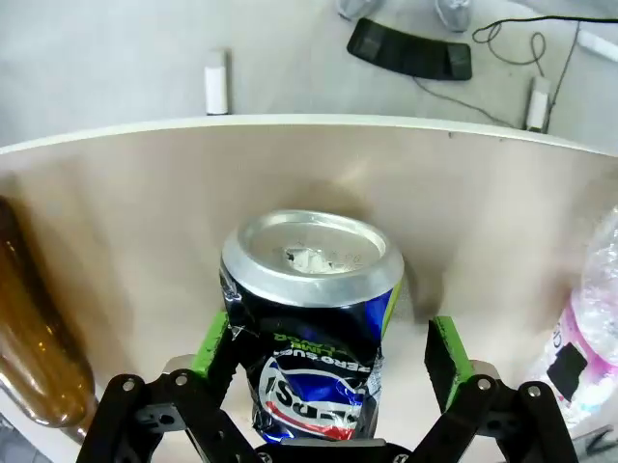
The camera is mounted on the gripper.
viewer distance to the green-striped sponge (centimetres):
not found
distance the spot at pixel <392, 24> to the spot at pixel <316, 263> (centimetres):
82.9
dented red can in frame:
no
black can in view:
yes
